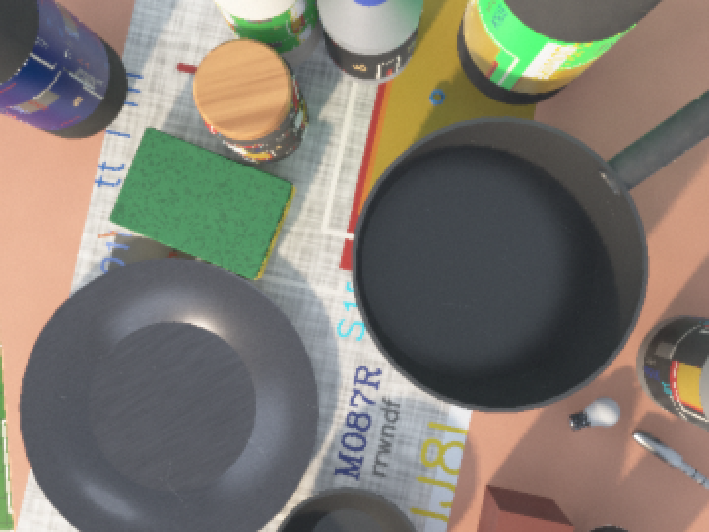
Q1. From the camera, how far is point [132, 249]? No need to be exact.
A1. 0.55 meters

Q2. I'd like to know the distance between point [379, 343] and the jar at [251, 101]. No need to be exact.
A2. 0.16 meters

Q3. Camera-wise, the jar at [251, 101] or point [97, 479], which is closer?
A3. the jar at [251, 101]

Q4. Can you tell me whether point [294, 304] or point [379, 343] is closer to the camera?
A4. point [379, 343]

